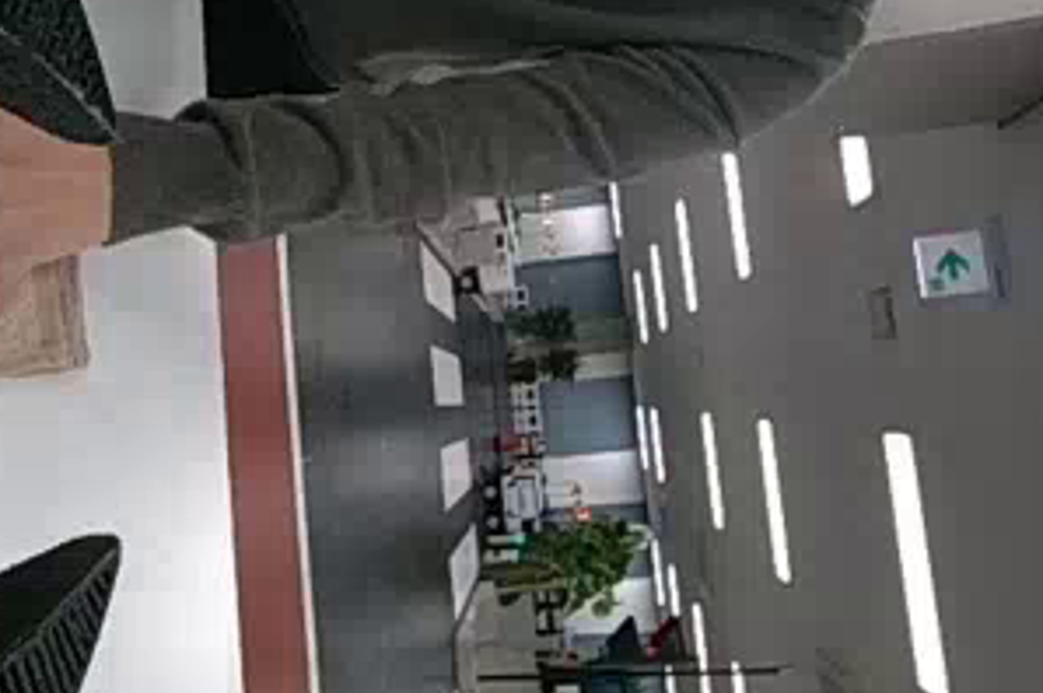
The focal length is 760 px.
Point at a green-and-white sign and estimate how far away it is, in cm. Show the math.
Location: (957, 267)
Edges: (952, 233), (956, 296)
Span in pixels = √((956 - 952)² + (296 - 233)²) = 63 px
Actual span ≈ 23.1 cm
Depth = focal length × actual span / span in pixels = 760 × 23.1 / 63 = 278.7 cm
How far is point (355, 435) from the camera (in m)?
4.073
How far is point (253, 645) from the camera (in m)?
2.500
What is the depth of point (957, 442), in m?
3.175
